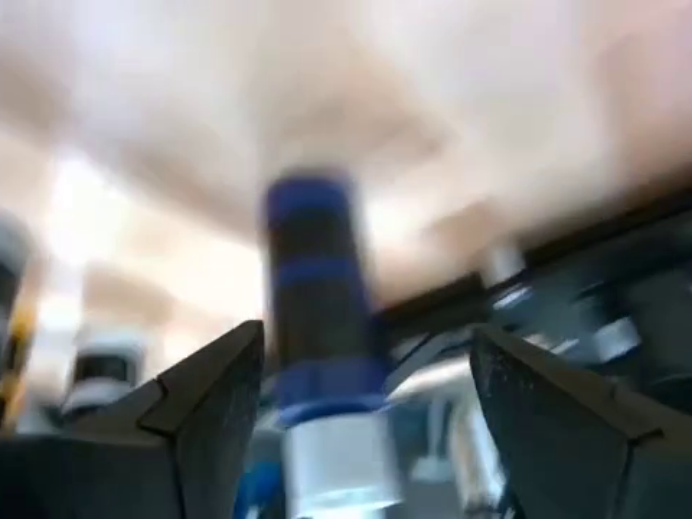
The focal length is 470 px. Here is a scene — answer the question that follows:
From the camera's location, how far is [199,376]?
0.249ft

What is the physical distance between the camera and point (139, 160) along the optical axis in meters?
0.139

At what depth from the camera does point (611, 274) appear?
7.87 inches

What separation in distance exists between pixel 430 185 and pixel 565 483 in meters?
0.117

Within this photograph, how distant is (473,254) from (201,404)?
0.177m

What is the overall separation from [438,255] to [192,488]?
17.1 cm

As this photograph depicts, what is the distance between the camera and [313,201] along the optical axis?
153mm

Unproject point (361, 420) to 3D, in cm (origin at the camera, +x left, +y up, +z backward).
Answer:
(-0.4, -4.2, -12.2)

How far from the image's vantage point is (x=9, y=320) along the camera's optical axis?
143 millimetres

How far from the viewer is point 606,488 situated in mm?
63

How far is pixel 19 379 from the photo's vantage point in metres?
0.196

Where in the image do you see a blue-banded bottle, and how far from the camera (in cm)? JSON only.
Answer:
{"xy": [323, 348], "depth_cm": 12.7}

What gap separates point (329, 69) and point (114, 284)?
5.39 inches

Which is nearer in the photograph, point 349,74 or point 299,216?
point 349,74

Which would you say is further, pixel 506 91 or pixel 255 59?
pixel 506 91

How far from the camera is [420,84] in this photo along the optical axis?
0.428 feet

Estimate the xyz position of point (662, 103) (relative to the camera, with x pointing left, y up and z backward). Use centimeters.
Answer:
(-10.0, 4.9, -15.2)
